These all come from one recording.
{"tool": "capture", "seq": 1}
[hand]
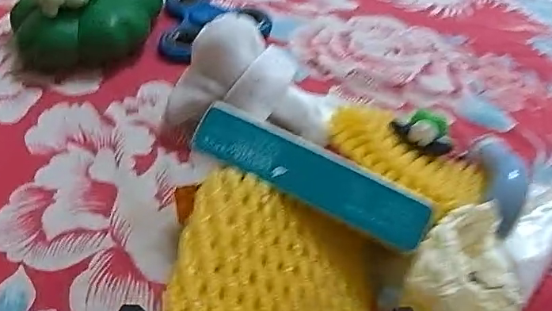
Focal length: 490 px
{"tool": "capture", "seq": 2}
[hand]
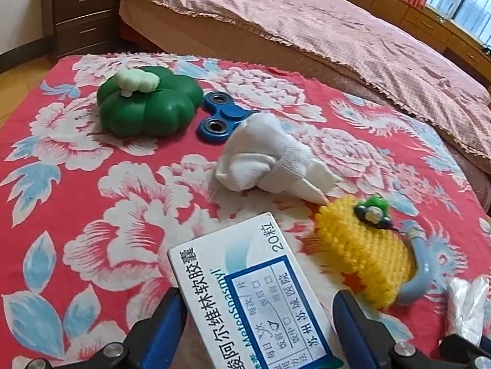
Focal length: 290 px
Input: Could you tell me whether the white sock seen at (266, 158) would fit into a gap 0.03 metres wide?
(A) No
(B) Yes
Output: (A)
